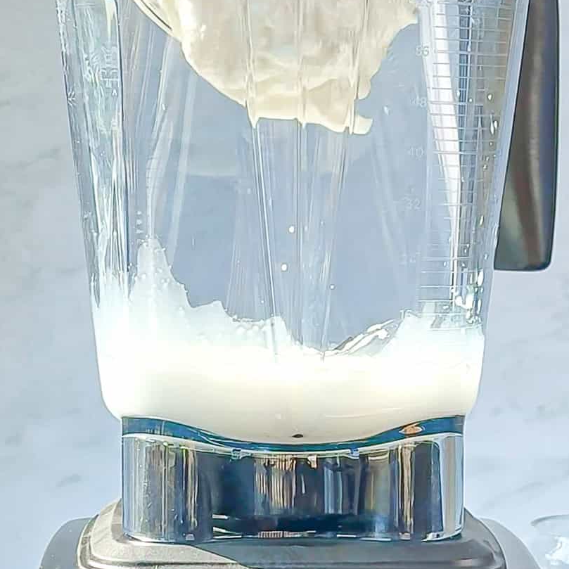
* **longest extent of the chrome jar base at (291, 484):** 11.3 centimeters
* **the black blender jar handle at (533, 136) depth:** 72.3 centimeters
